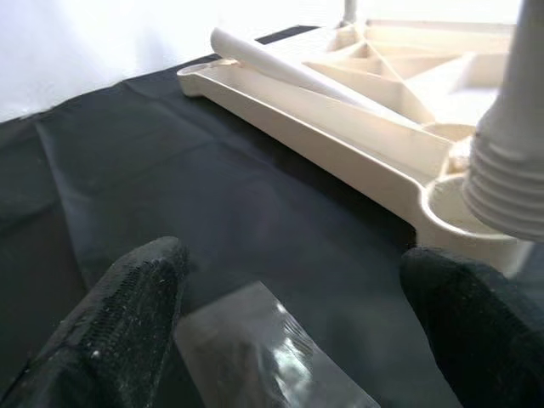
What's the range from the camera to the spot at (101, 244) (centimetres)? 26.1
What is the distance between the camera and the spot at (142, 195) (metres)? 0.311
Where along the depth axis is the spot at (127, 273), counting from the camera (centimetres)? 7.2
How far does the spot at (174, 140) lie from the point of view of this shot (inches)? 15.8
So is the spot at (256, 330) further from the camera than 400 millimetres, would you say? no
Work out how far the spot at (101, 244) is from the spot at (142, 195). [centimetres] 6.4
